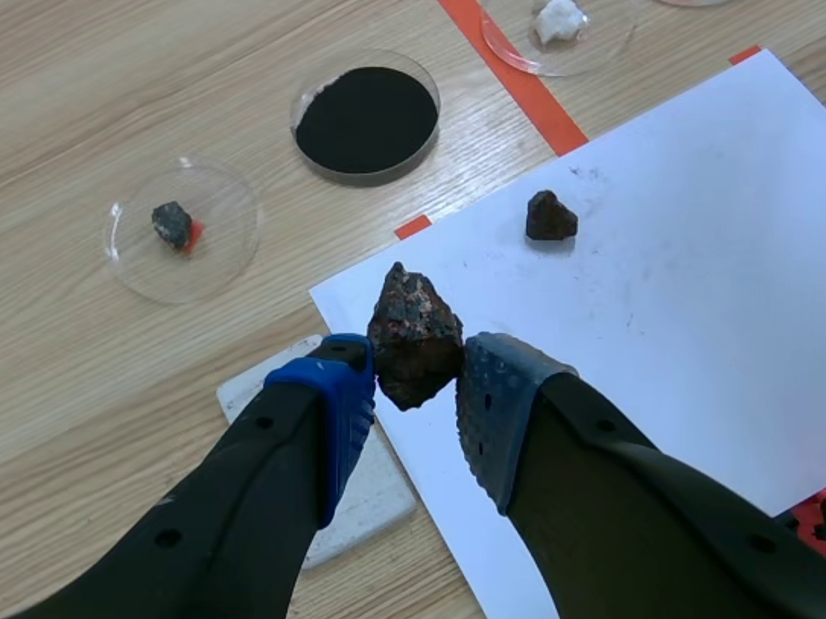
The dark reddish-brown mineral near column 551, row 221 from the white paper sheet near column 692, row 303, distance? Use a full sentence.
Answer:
As the crow flies, the dark reddish-brown mineral near column 551, row 221 to the white paper sheet near column 692, row 303 is 0.08 m.
